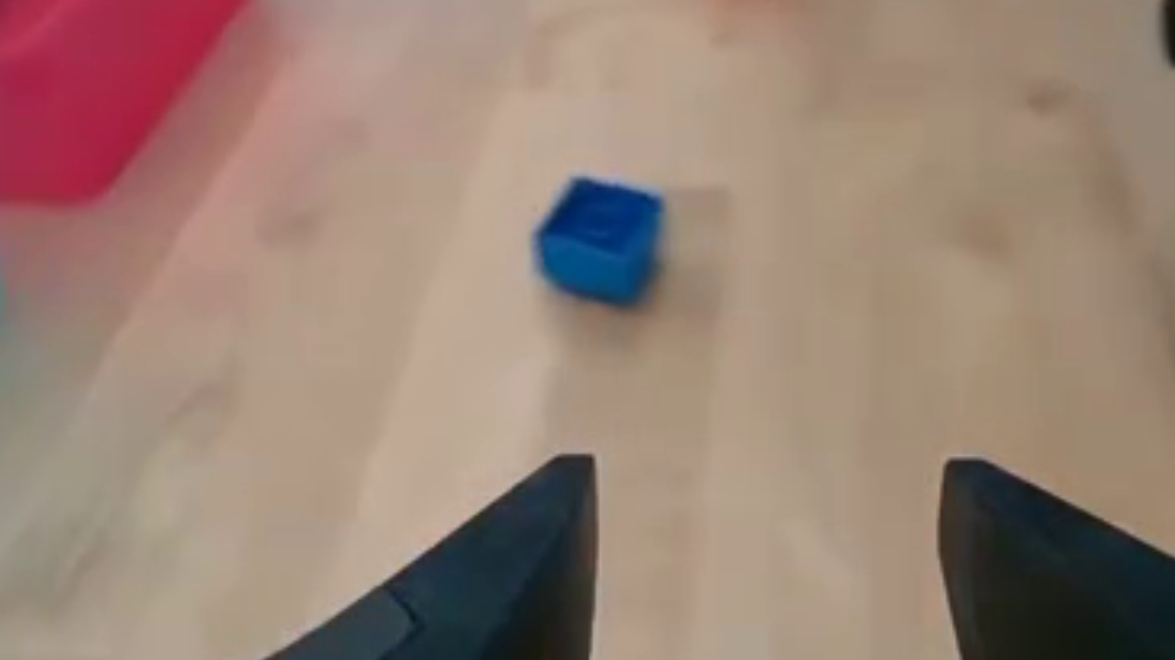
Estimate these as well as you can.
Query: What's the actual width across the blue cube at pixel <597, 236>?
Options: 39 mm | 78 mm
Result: 39 mm
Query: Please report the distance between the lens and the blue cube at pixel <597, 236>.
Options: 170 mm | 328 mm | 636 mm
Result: 328 mm
